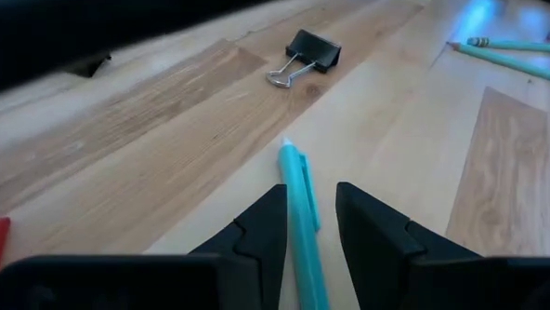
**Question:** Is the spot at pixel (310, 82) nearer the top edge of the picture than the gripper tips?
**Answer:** Yes

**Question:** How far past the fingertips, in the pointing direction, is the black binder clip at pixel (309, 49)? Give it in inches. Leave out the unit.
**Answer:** 5

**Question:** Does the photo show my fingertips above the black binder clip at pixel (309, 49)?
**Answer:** No

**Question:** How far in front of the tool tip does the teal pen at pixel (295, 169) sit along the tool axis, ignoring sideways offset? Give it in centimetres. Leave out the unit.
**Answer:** 2

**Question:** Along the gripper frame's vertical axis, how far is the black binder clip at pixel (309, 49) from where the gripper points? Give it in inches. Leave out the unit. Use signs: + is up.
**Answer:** 2

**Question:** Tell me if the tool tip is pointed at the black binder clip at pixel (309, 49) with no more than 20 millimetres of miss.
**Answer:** No

